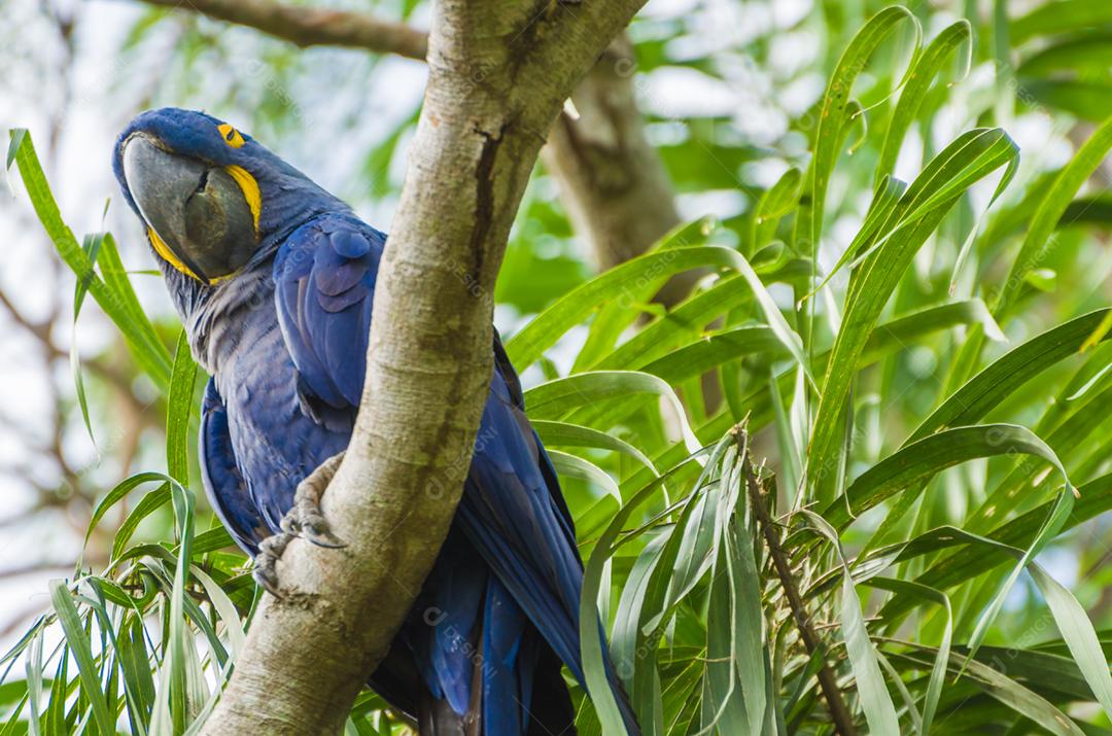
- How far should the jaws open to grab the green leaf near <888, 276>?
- 0.1 ft
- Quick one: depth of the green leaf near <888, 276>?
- 4.3 ft
